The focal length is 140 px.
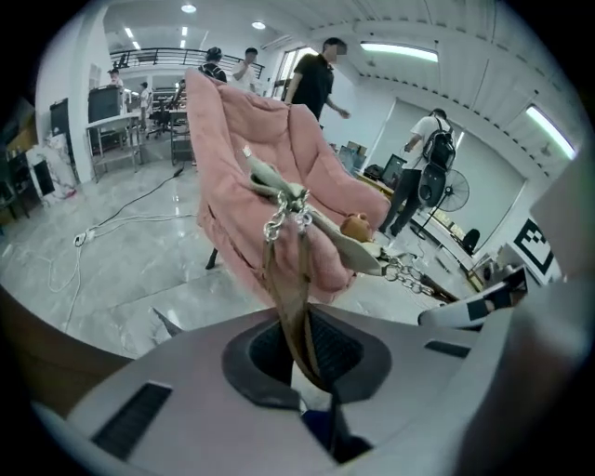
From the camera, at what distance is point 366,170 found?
284.6cm

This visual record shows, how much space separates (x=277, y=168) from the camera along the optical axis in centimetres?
57.0

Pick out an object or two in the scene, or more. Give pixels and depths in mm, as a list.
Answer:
- seat [244, 221]: 195 mm

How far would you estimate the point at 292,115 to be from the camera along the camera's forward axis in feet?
1.871

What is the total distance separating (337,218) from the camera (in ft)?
1.934

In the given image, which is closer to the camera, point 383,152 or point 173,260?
point 173,260

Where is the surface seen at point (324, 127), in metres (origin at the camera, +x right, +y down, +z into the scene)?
(0.762, -3.121, 3.387)

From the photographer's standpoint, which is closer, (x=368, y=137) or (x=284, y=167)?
(x=284, y=167)

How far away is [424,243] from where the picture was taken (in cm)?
209.7

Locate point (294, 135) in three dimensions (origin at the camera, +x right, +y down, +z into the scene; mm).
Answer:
(-19, -495, 596)

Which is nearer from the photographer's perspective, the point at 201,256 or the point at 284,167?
the point at 284,167

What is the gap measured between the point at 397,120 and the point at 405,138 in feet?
1.652

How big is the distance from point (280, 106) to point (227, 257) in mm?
673

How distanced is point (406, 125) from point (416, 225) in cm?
231.1

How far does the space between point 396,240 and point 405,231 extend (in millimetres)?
676

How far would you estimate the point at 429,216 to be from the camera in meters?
2.375

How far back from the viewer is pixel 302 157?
24.53 inches

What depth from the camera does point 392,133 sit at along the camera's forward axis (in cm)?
248.5
